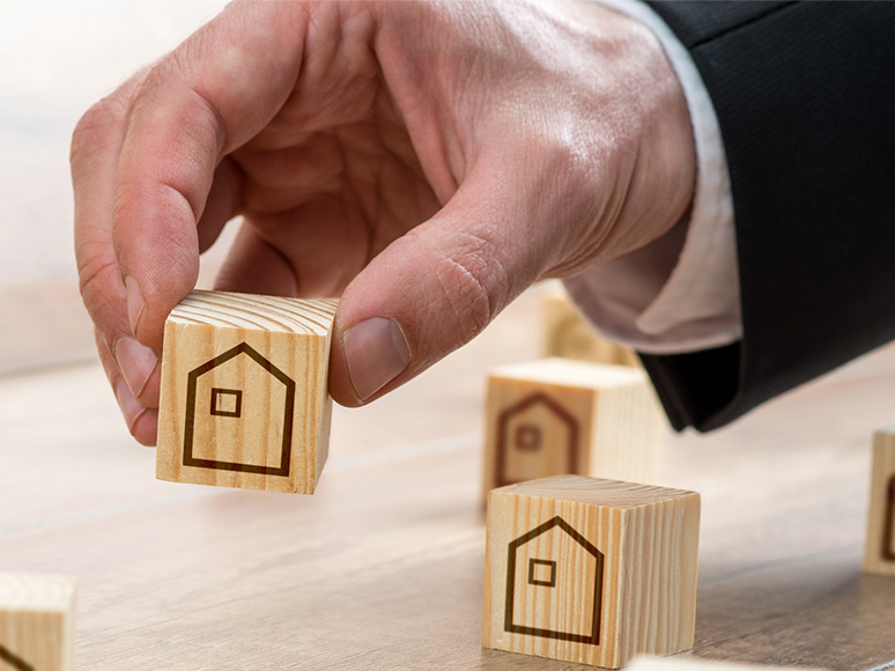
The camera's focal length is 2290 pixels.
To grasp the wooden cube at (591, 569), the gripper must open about 0.036 metres.
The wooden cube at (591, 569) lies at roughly 0.436 metres from the camera.
